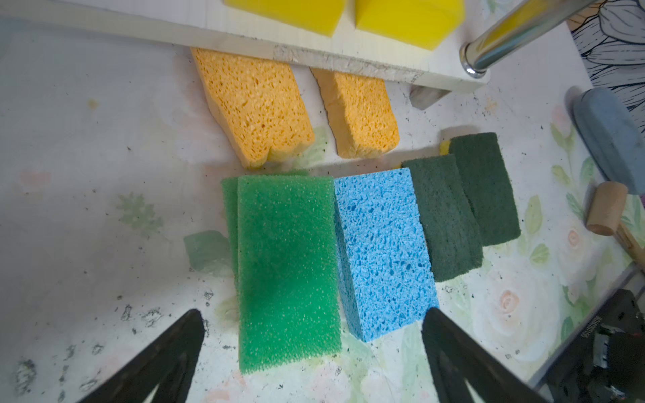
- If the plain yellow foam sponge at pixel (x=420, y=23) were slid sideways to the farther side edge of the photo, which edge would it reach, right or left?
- left
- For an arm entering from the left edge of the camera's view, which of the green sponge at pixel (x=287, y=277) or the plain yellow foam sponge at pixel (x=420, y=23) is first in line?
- the green sponge
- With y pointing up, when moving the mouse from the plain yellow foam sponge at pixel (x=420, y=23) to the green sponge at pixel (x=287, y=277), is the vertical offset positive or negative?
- negative
